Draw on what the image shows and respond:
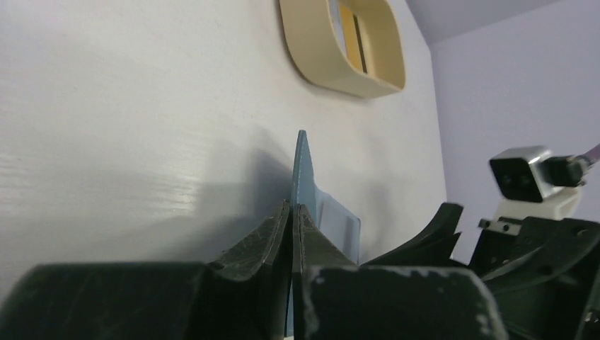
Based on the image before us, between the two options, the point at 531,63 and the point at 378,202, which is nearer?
the point at 378,202

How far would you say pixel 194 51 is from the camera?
6.45 inches

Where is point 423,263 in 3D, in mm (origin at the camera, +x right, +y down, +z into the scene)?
(108, 81, 278)

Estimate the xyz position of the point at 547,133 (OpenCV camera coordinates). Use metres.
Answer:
(0.518, -0.085, 0.645)

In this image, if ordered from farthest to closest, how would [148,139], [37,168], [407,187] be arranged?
1. [407,187]
2. [148,139]
3. [37,168]

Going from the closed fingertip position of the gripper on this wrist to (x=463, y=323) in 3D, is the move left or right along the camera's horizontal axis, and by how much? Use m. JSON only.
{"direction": "right", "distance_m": 0.020}

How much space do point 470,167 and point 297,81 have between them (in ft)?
2.048

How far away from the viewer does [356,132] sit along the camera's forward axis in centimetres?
32.8

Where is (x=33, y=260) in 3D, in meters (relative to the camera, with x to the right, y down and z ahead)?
(-0.088, 0.028, 0.099)

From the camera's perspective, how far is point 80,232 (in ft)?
0.362

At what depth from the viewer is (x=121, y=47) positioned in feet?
0.430

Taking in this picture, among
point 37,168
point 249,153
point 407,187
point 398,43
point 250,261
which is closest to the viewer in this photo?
point 250,261

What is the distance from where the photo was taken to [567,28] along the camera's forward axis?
2.138 ft

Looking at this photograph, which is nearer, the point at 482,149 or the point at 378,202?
the point at 378,202

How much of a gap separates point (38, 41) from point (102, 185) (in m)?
0.055

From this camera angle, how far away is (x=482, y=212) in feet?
2.270

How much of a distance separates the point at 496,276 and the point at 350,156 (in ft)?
0.537

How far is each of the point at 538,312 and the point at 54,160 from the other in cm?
25.6

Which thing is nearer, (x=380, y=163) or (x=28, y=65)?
(x=28, y=65)

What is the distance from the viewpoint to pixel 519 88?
0.687m

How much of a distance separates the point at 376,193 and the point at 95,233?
0.941ft

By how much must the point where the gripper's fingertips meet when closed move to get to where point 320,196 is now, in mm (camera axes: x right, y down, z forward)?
(17, 1, 90)

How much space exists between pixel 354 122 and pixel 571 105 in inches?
23.29

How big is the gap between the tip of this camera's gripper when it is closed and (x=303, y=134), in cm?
4.3

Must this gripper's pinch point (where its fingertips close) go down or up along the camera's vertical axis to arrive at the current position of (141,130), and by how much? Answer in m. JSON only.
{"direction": "up", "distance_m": 0.035}

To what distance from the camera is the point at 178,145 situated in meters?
0.148

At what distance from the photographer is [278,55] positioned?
227mm
